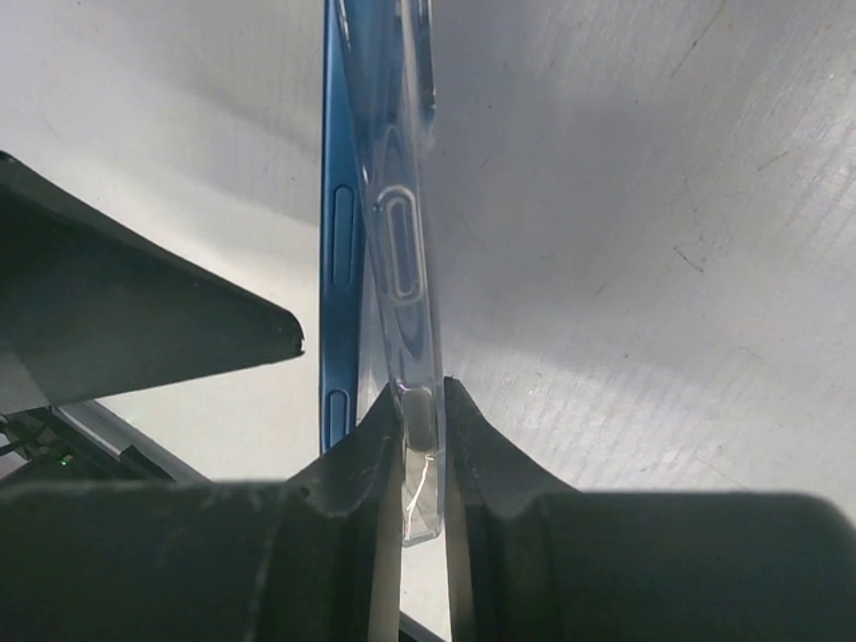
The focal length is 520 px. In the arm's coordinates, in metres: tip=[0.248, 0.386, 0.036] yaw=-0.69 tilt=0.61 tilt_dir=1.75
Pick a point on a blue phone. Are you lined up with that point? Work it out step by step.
Blue phone: at (343, 237)
Spot straight below the gripper: (462, 349)
Offset right in the image: about -0.001 m
Offset up in the image: about 0.053 m
Image right, in the arm's axes = (cos(yaw), sin(yaw)) = (cos(-0.69), sin(-0.69)) = (0.771, -0.637)
Image up, in the arm's axes = (-sin(yaw), cos(yaw)) = (0.637, 0.771)
Move = offset right * image right + offset up * image up = -0.001 * (0.771, -0.637) + 0.053 * (0.637, 0.771) = (0.033, 0.041) m
Target = tip + move = (0.248, 0.386) + (0.033, 0.041) = (0.281, 0.427) m
Length of the move = sqrt(0.033^2 + 0.041^2) = 0.053 m
Lined up (within 0.02 m)? 0.053 >= 0.02, so no
